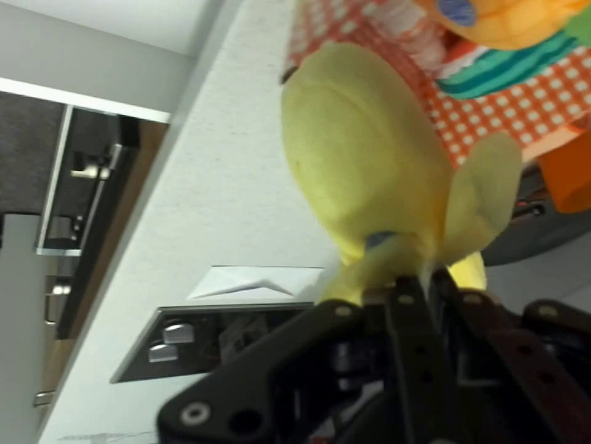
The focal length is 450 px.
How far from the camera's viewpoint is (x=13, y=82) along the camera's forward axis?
0.373 meters

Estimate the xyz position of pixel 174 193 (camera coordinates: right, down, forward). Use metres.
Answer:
(-0.109, -0.026, 0.419)

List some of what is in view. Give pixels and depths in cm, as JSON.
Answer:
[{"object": "yellow banana", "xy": [362, 148], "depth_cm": 15.2}]

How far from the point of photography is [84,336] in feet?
2.163

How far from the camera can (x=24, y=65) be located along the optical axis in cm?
38.2

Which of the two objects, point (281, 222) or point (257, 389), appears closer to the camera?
point (257, 389)

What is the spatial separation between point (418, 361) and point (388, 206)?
2.74 inches

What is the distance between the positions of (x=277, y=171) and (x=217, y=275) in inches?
8.33

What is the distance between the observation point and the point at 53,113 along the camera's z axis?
1462 mm

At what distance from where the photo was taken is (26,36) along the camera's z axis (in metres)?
0.398

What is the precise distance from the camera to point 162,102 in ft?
1.403

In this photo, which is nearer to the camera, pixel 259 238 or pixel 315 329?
pixel 315 329

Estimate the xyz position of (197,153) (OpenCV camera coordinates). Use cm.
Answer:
(-8.1, -5.6, 38.0)

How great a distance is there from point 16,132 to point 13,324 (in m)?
0.619

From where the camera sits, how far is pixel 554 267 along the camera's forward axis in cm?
65.4

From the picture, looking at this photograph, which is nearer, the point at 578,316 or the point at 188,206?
the point at 578,316

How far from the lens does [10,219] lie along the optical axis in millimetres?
1771

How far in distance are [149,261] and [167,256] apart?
2.1 centimetres
